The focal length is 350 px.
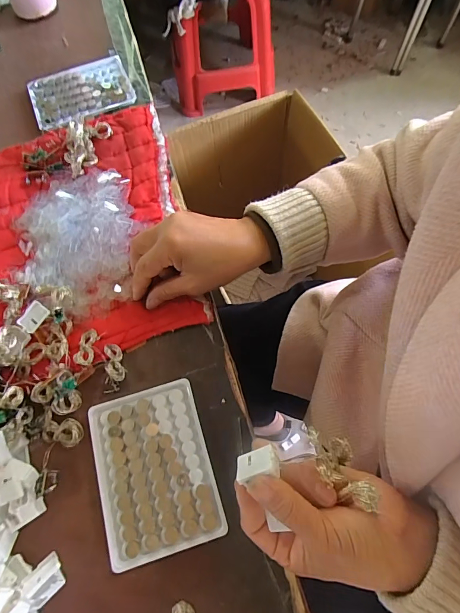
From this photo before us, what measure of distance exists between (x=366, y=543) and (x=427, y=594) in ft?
0.144

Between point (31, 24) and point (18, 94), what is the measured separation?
14.3cm

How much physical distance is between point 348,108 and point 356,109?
0.106 feet

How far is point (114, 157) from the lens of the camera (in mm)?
422

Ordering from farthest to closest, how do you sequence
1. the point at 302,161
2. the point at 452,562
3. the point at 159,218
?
1. the point at 302,161
2. the point at 159,218
3. the point at 452,562

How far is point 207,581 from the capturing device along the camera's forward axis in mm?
275

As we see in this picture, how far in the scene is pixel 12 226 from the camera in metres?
0.391

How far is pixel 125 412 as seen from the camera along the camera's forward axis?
311 millimetres

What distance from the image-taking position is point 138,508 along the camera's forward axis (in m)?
0.286

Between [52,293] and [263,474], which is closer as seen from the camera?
[263,474]

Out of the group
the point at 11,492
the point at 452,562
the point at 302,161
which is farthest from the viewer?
the point at 302,161

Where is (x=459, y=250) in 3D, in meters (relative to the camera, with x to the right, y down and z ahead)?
(0.136, -0.033, 0.205)

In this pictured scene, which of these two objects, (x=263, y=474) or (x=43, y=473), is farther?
(x=43, y=473)

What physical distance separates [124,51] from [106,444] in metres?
0.524

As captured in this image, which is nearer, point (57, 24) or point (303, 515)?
point (303, 515)

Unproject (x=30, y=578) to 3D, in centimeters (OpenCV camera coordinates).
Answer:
(-15.3, 20.9, 26.6)

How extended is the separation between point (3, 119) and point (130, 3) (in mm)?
1493

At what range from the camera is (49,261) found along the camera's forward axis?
1.213ft

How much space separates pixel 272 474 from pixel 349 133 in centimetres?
140.9

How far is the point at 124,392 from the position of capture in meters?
0.325

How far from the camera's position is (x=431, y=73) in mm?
1467

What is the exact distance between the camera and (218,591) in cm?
27.4

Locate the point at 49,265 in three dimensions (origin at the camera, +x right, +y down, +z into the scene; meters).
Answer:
(-0.192, -0.043, 0.369)
